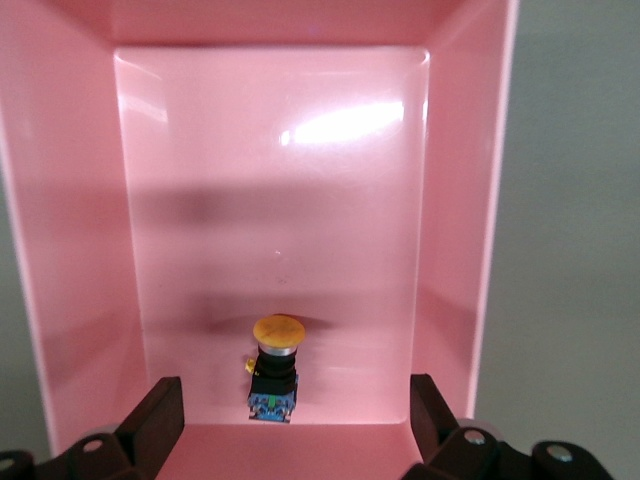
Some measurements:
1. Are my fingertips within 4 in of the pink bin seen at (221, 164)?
No.
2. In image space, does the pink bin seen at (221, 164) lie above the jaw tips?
Yes.
